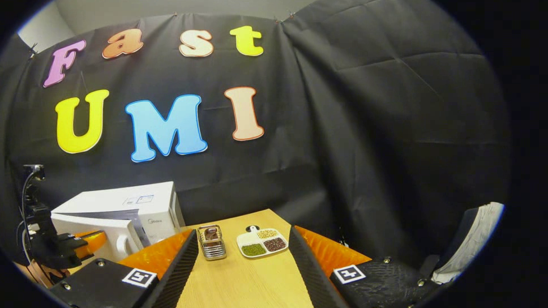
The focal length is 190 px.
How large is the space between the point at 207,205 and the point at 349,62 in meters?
0.98

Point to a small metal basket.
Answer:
[212, 242]

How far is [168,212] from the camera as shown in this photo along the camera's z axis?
34.2 centimetres

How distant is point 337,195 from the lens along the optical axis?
80.7cm

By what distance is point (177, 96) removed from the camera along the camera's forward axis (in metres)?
0.69

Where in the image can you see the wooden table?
[245,298]

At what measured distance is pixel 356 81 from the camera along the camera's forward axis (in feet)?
2.18

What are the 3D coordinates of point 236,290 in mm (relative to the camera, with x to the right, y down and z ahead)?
(-69, 378, 316)

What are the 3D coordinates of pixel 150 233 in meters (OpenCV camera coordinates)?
(-0.279, 0.217, 0.314)

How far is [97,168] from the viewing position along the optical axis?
498mm

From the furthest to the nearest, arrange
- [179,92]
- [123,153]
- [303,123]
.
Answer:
[303,123] > [179,92] > [123,153]

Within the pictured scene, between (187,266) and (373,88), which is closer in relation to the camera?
(187,266)

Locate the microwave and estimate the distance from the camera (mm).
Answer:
(126, 205), 337 mm

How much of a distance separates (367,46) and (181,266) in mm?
900

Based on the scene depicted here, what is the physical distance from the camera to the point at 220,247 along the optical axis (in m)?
0.46

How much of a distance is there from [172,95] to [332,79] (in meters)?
0.75

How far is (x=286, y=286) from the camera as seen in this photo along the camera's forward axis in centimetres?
33.3

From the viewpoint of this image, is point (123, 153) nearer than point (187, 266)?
No

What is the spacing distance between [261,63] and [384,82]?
0.66m

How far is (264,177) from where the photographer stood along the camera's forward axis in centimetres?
87.9
